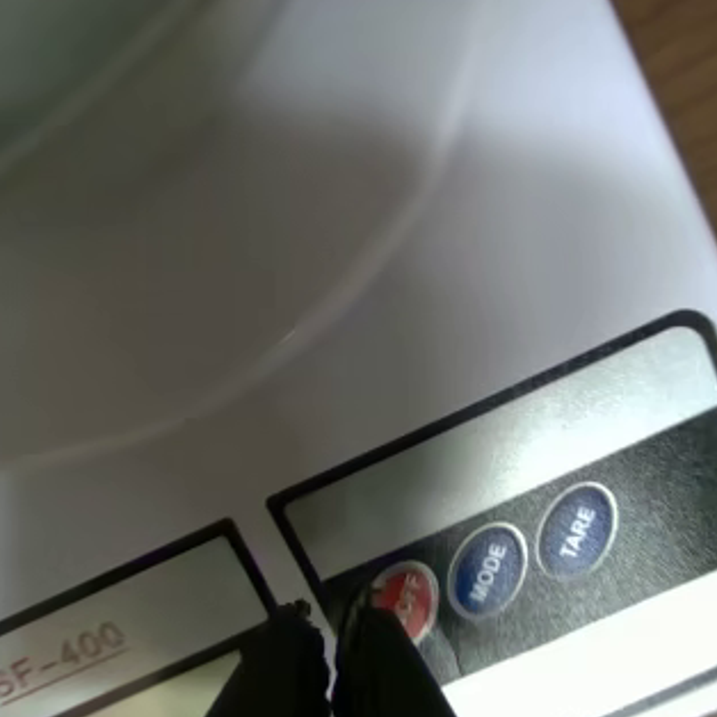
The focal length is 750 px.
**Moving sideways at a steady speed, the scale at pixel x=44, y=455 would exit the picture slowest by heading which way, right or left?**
Right

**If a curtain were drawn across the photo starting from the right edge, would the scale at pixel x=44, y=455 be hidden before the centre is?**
No

